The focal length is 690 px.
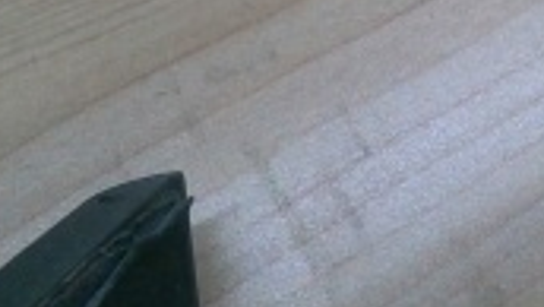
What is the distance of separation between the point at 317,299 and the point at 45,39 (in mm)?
63

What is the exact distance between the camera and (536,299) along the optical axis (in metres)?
0.11

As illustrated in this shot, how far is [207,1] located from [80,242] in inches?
2.50

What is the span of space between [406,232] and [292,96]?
0.099ft

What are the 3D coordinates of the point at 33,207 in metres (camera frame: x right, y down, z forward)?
(-0.036, 0.008, 0.116)

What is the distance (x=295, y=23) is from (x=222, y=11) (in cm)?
1.3

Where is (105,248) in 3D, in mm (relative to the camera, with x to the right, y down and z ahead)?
(-16, 9, 72)

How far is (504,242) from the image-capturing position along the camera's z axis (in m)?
0.11

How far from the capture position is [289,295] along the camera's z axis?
0.11 meters

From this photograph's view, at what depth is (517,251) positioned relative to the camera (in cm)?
10.8

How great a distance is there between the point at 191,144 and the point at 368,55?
34 mm

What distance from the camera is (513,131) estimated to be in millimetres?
115

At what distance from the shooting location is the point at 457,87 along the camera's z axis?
0.12 meters

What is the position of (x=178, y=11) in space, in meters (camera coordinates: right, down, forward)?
(-0.015, -0.025, 0.125)

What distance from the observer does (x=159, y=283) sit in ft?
0.26

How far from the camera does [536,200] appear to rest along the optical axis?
0.363ft

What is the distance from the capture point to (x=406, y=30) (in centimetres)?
12.2
